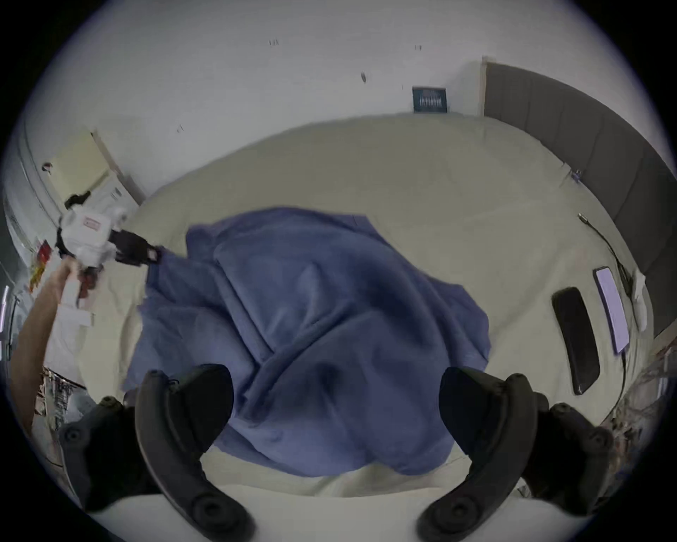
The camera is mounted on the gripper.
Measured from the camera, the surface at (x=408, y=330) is 18cm away.
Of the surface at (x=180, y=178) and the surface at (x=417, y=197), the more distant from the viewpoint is the surface at (x=180, y=178).
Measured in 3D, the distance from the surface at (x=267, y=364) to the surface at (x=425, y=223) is 27cm.
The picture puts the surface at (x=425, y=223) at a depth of 27cm.
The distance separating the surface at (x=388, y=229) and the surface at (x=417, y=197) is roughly 9cm.
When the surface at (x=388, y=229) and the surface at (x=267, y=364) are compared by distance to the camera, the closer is the surface at (x=267, y=364).
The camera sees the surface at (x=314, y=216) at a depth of 30cm.
